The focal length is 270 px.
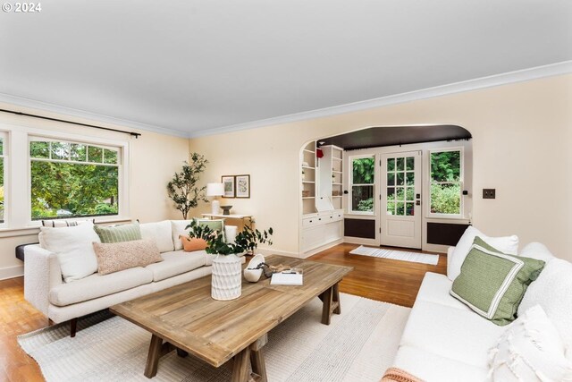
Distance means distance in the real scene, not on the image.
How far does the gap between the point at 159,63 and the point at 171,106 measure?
4.90 feet

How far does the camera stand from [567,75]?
2.84 m

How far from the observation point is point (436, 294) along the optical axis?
203 cm

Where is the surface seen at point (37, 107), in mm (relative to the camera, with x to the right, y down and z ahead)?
(-3638, -1219, 3943)

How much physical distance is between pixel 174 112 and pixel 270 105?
5.41 ft

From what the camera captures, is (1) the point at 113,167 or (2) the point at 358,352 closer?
(2) the point at 358,352

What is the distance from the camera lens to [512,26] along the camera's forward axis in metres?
2.19

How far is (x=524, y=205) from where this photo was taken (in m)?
3.03

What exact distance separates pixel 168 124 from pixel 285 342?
4.66 metres

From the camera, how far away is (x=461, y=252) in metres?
2.32

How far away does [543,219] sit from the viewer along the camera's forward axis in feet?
9.66

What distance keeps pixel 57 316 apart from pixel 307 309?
6.92 feet

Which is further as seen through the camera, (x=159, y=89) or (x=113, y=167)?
(x=113, y=167)

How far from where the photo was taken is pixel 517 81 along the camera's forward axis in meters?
3.04

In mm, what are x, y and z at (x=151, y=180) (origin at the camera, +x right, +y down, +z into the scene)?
(-2686, -214, 5367)

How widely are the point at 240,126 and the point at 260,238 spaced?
11.8 ft

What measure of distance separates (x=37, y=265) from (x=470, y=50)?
439cm

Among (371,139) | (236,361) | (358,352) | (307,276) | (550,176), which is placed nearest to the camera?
(236,361)

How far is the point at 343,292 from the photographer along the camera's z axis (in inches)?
126

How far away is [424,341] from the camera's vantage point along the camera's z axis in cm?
142

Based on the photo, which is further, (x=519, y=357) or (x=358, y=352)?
(x=358, y=352)

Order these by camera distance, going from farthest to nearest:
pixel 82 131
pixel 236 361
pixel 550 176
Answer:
1. pixel 82 131
2. pixel 550 176
3. pixel 236 361

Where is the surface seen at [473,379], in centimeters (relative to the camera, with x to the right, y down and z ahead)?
(78, 79, 113)
